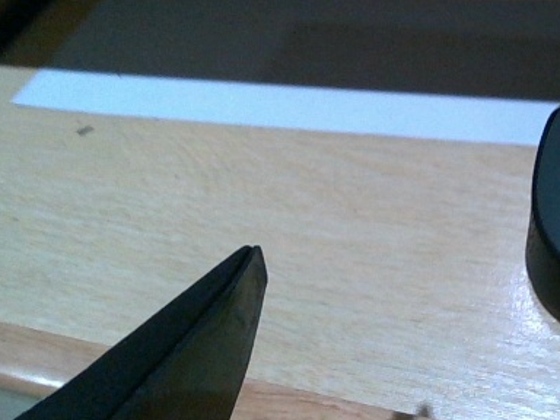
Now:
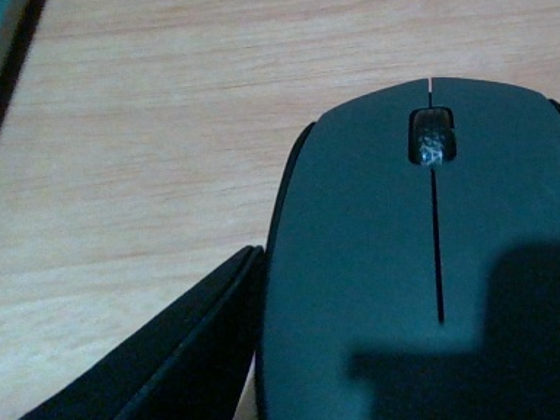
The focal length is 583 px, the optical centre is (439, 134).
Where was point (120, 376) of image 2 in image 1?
on the gripper
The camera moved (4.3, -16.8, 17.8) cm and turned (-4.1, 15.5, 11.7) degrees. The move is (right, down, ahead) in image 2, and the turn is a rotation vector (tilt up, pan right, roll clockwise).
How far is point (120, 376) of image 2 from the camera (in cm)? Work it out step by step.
Match in image 1: it moves with the camera, so can't triangulate
Depth ≈ 6.8 cm
